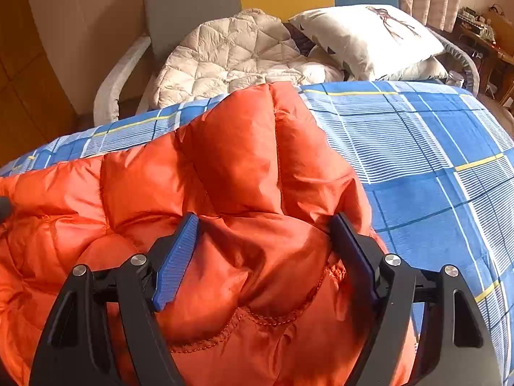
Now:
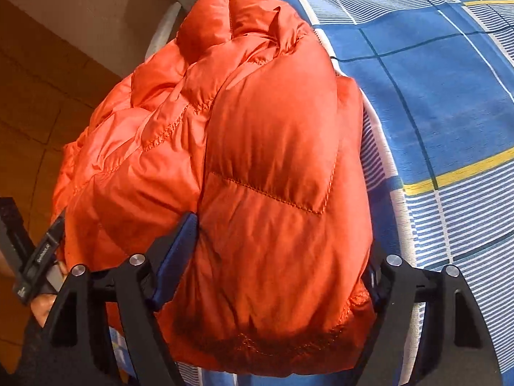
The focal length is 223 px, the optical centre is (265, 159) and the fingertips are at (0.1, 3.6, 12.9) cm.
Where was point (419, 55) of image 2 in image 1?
[420, 229]
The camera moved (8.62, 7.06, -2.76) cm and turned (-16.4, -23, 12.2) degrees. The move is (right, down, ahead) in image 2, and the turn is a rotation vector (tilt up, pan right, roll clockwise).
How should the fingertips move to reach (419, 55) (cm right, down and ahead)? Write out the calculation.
Match in image 1: (420, 229)
Lens distortion: too large to triangulate
Depth ~ 12.9 cm
Right of the camera ~ 12.1 cm
Down from the camera ~ -8.2 cm
Offset = (right, down, depth) - fingertips = (12.1, -8.2, 12.9) - (0.1, 3.6, 12.9) = (12.0, -11.8, 0.0) cm
Between the fingers? no
